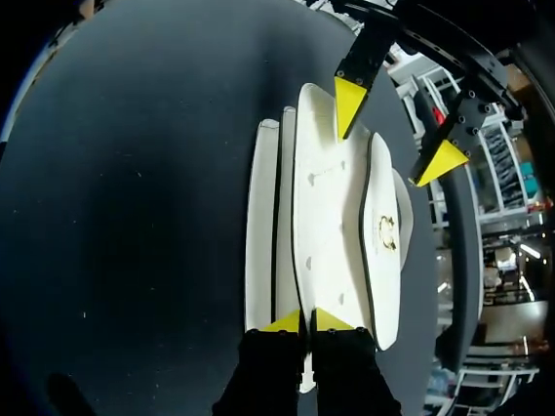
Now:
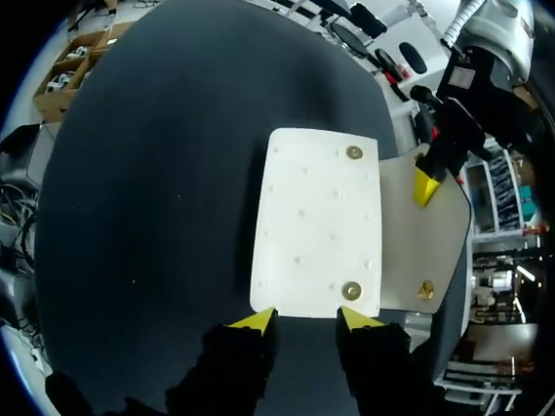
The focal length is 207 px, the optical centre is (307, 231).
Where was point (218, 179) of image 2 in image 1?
[198, 144]
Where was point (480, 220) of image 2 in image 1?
[482, 200]
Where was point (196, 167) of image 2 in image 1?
[166, 131]
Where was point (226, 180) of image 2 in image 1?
[211, 145]
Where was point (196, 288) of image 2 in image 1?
[175, 319]
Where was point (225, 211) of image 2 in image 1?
[211, 191]
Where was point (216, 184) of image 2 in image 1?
[195, 151]
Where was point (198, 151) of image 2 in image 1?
[169, 111]
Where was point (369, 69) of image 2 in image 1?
hidden
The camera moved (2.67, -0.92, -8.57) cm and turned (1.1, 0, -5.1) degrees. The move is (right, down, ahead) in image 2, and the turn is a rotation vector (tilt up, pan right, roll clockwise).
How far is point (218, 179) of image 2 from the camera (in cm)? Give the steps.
Same point in image 1: (198, 144)
Lens distortion: too large to triangulate
Estimated depth ≈ 21.6 cm
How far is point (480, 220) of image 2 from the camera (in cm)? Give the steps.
Same point in image 1: (482, 200)
Lens distortion: too large to triangulate
Estimated depth ≈ 312.2 cm
